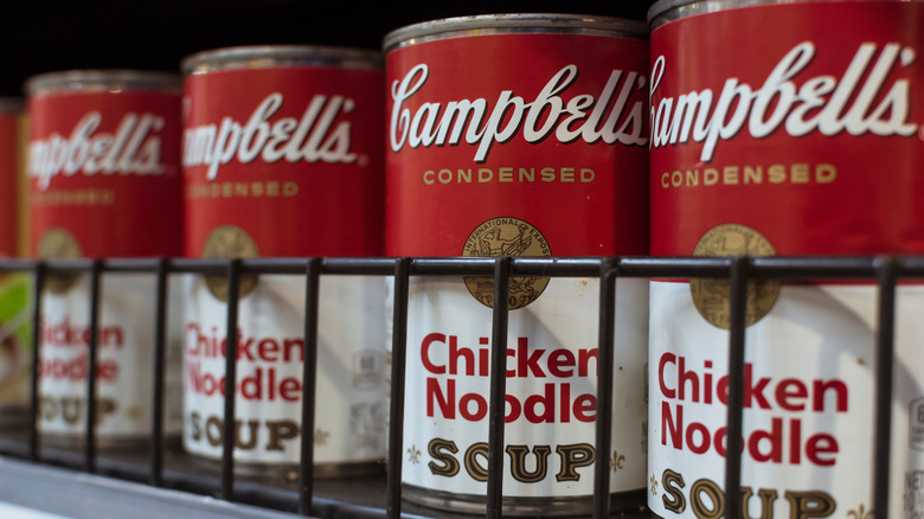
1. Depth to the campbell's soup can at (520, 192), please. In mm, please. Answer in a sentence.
The campbell's soup can at (520, 192) sits about 293 millimetres away.
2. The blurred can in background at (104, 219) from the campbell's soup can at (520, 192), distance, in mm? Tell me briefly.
Around 138 millimetres, point to point.
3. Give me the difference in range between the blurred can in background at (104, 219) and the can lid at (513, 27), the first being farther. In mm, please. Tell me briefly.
Just about 87 millimetres.
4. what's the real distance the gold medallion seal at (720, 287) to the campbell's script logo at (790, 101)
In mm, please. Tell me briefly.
Estimated: 37 millimetres.
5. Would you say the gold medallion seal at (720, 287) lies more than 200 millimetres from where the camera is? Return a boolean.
true
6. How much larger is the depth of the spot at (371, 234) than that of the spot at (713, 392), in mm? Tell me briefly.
Around 70 millimetres deeper.
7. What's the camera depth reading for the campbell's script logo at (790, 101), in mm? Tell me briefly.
About 264 millimetres.
